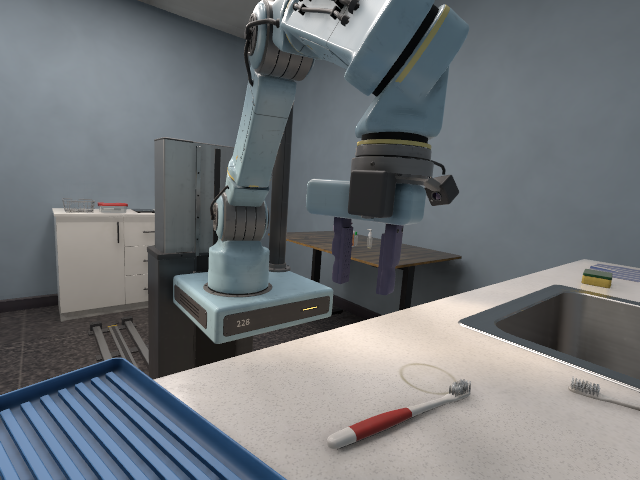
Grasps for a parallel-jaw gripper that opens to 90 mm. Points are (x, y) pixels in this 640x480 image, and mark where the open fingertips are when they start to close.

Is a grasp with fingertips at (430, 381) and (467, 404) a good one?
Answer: No

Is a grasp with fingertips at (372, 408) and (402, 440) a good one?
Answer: Yes

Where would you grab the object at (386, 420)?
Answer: [[397, 406], [420, 425]]

